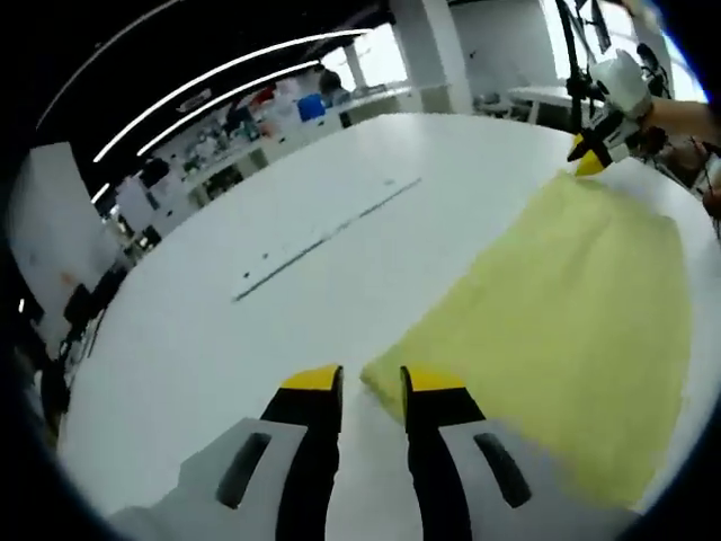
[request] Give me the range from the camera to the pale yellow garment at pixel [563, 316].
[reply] 0.124 metres
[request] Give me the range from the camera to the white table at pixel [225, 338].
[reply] 0.198 metres
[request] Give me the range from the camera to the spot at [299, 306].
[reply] 0.207 metres
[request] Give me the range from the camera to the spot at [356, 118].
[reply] 2.885 metres
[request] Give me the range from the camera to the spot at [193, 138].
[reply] 3.664 metres
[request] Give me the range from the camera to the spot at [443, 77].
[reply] 2.787 metres
